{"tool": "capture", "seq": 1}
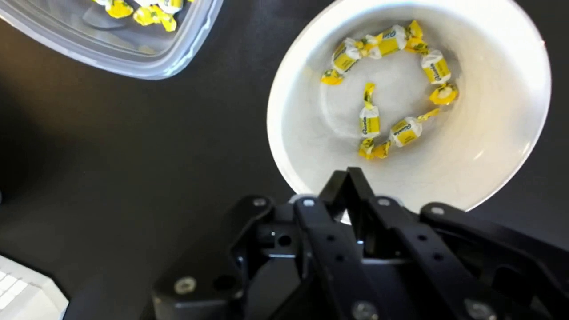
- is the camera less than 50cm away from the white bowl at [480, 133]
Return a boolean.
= true
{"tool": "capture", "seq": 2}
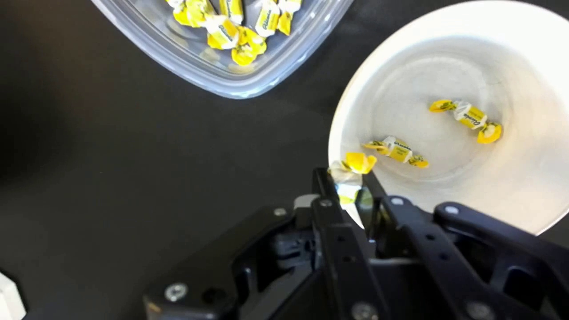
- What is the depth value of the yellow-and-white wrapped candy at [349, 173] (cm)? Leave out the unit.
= 16.7
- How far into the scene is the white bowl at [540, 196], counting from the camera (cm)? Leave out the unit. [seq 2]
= 22.5
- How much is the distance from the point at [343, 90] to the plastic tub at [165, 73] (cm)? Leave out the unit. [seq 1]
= 13.3
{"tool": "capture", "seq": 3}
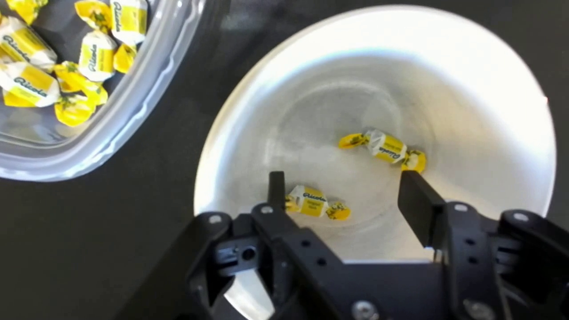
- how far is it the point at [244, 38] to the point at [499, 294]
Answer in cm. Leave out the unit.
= 17.0
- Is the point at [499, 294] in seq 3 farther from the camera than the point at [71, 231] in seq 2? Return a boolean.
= false
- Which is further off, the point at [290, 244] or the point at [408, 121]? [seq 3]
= point at [408, 121]
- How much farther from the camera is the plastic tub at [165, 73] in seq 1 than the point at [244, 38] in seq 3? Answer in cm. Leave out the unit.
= 3.5
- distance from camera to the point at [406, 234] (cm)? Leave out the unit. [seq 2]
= 10.2
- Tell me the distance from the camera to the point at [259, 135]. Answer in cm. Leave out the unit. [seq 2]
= 29.1
